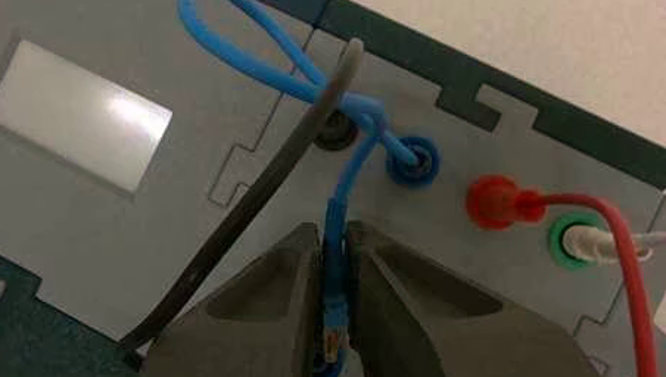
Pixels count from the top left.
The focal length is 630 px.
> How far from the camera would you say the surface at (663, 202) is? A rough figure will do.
~17 centimeters.
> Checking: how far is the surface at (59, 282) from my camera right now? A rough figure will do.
~17 centimeters.
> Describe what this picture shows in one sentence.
A dark gripper holds the end of a blue cable over a grey panel with coloured sockets, where red, white, black and blue cables can also be seen.
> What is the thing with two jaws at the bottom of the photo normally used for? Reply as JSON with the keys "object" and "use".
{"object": "gripper", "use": "grasping and holding objects"}
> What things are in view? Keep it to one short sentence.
There are gripper jaws, several cables, coloured sockets, a grey panel and a pale rectangular piece.
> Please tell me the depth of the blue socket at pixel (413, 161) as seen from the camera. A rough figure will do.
~17 centimeters.
